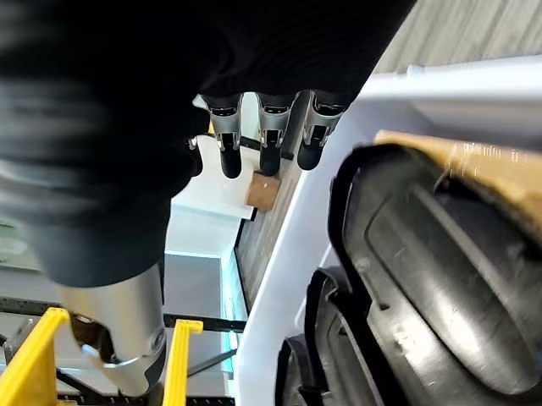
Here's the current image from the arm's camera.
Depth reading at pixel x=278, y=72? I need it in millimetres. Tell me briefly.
Its depth is about 71 millimeters.
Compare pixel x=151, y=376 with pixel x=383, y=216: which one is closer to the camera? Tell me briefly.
Should be pixel x=151, y=376.
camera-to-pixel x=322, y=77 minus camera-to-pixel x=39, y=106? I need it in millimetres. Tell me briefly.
Something like 32 millimeters.
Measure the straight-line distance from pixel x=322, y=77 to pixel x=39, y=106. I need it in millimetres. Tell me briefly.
66 millimeters
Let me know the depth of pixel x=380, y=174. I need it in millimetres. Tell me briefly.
Pixel x=380, y=174 sits about 273 millimeters away.
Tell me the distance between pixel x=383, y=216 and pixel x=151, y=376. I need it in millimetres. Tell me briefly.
About 243 millimeters.
